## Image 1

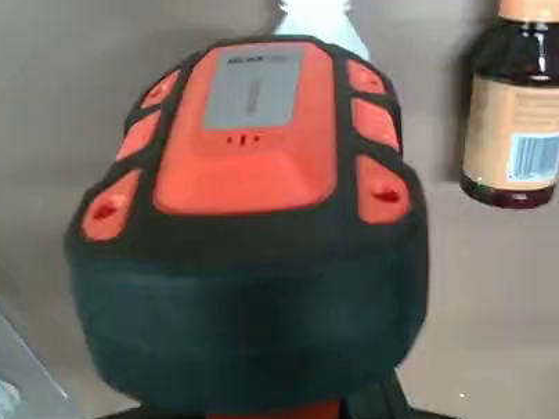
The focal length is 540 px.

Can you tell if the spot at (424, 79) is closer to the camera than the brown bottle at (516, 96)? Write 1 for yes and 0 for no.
0

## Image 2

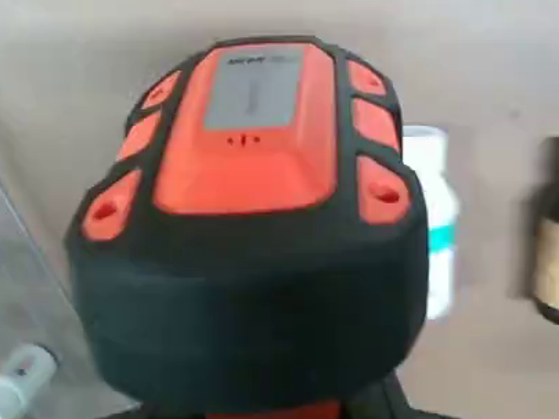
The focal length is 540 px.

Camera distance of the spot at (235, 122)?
Around 100 mm.

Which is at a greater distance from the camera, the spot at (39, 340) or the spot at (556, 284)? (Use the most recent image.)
The spot at (39, 340).

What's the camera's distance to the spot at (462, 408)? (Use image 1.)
Around 360 mm.

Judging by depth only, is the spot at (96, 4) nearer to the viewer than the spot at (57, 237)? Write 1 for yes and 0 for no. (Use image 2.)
1

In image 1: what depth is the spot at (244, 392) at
Around 77 mm.

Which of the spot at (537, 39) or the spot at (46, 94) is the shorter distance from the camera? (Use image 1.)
The spot at (537, 39).

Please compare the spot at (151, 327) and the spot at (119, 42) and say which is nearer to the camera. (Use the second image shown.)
The spot at (151, 327).

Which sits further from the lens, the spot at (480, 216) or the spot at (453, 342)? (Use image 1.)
The spot at (453, 342).

